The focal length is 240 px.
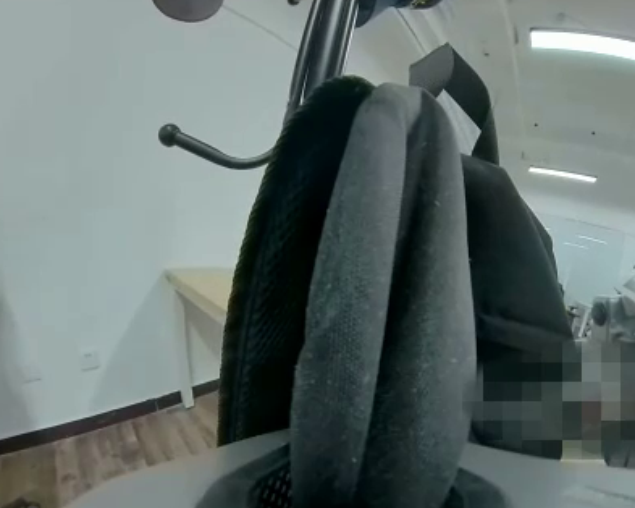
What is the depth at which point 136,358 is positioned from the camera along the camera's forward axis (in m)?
0.939

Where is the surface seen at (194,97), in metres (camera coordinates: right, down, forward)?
(-0.560, -0.730, 1.018)

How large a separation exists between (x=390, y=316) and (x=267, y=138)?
1.465 m

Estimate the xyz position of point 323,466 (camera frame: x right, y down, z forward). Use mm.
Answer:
(1, 60, 53)

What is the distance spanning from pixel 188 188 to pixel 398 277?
3.994ft

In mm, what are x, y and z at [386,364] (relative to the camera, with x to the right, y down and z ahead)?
(20, 31, 63)

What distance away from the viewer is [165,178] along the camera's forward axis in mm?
995

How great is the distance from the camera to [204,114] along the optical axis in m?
1.068

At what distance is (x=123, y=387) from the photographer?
0.882m

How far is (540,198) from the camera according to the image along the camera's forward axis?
3892 millimetres

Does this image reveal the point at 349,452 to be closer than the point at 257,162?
Yes

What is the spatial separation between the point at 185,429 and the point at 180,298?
0.635 metres

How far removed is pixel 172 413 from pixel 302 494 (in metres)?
1.400

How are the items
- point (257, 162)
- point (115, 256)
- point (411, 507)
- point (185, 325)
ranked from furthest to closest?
1. point (185, 325)
2. point (115, 256)
3. point (257, 162)
4. point (411, 507)

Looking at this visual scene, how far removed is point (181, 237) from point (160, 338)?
0.493m

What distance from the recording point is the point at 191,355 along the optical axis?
1129 millimetres

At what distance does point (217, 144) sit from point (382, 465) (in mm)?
1338

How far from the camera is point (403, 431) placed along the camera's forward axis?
0.053 meters

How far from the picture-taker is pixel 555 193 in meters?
3.657

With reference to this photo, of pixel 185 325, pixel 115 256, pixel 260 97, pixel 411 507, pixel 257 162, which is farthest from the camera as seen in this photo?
pixel 260 97

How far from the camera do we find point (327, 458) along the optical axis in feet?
0.176

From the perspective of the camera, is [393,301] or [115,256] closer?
[393,301]

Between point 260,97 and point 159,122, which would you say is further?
point 260,97
